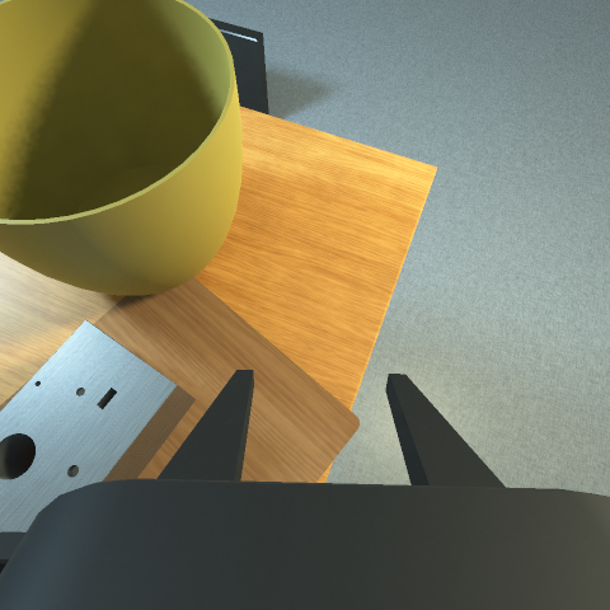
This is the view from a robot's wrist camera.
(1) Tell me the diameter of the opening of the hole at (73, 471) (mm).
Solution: 8 millimetres
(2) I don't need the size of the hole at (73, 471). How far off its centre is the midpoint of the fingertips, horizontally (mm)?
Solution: 170 millimetres
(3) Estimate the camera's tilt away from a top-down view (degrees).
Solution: 23°
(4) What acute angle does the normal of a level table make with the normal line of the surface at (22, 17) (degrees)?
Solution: 89°
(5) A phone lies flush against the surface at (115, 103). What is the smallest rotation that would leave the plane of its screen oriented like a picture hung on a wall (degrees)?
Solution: 13°
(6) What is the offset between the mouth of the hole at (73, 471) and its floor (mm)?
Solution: 7 millimetres
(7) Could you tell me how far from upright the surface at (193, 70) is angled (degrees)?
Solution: 5°
